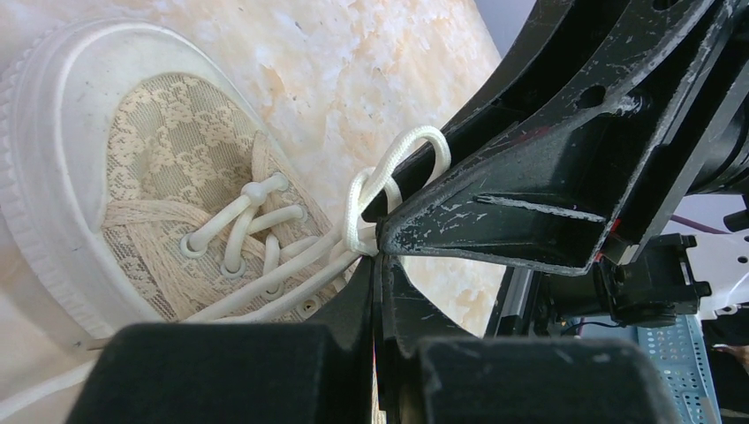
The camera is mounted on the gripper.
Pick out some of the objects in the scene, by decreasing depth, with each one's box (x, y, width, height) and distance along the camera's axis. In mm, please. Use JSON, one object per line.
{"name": "light blue plastic basket", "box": [637, 315, 84, 109], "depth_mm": 670}
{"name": "beige canvas shoe", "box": [0, 19, 450, 320], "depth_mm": 126}

